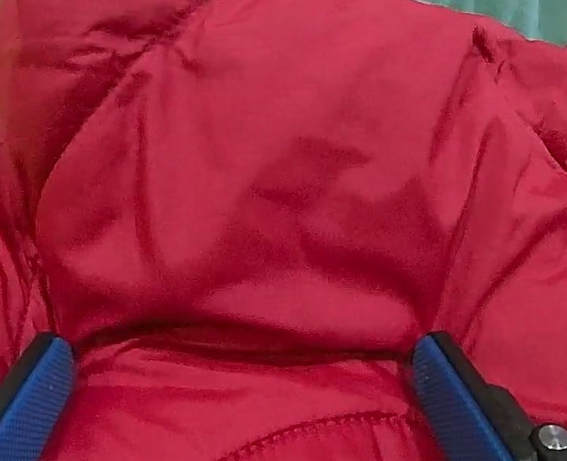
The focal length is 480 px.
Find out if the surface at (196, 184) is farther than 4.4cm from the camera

Yes

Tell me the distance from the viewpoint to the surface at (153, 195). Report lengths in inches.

4in

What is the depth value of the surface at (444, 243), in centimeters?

12cm

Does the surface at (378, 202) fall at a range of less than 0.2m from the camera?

Yes

